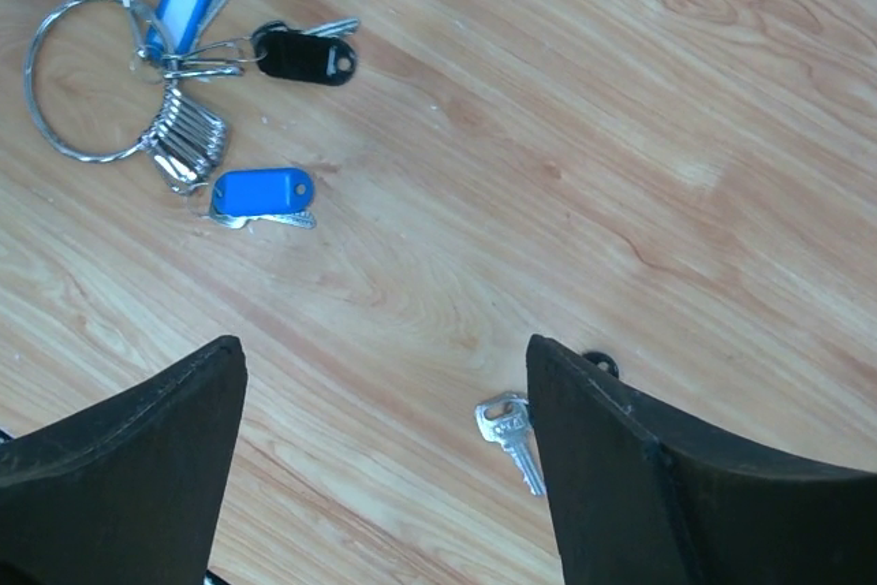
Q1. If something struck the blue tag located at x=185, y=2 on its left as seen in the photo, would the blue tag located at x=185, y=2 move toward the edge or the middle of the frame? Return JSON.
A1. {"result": "the middle"}

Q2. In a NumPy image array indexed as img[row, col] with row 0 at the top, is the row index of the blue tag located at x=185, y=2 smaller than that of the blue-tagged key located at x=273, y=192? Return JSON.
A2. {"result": "yes"}

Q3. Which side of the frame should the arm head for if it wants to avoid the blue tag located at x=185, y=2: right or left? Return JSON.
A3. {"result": "right"}

